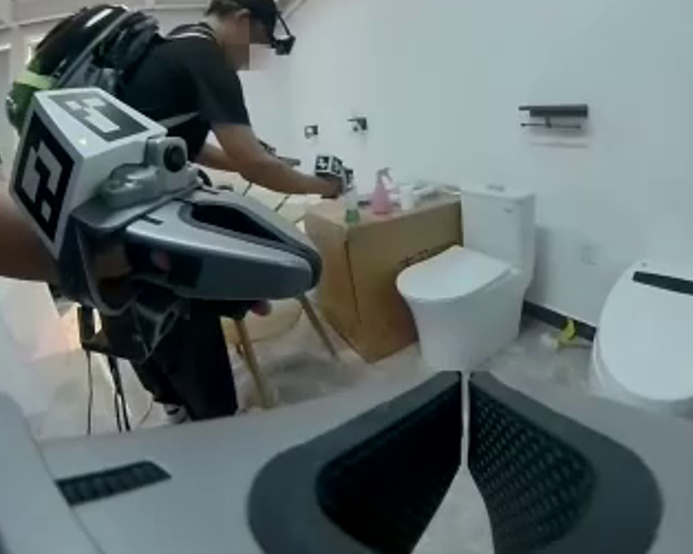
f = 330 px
1. The tank toilet at pixel (462, 294) vs the oval toilet at pixel (672, 334): is the first one farther from the camera? (Y/N)
Y
2. Camera-to-point (599, 160) range? (in mm) Leave out the unit.
974
3. What's the z-distance of point (382, 232) from the camera? (in mm) Leave out the unit.
1383
4. What distance separates the tank toilet at pixel (462, 294) from the oval toilet at pixel (672, 334)? (in mm) Leave out the unit.
707
